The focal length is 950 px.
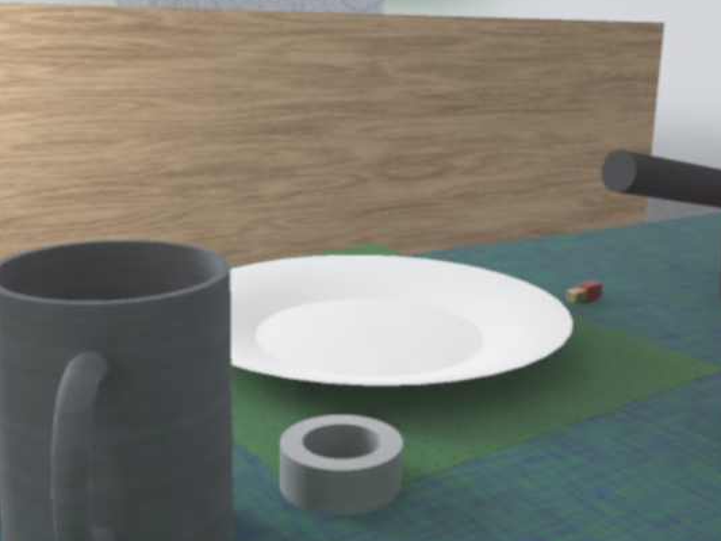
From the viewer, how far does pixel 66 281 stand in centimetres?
35.1

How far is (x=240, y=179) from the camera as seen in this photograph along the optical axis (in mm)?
1034

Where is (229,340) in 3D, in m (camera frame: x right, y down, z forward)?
(-0.044, 0.024, 0.325)

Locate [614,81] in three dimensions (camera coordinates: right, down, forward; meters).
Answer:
(0.349, -0.259, 1.280)

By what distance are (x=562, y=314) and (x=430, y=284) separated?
109 mm

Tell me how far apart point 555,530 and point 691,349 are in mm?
234

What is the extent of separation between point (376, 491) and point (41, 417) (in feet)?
0.443

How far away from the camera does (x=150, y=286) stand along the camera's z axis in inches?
14.16

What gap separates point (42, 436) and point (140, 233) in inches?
28.10

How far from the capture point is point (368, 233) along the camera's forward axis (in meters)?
1.137

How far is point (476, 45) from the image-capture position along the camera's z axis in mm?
1149

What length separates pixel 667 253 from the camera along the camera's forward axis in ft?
2.528

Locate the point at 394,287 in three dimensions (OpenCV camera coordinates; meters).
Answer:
(0.023, 0.011, 0.630)

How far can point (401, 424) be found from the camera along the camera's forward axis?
1.471 ft

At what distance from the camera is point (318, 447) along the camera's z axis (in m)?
0.402

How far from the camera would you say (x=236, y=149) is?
102.3cm
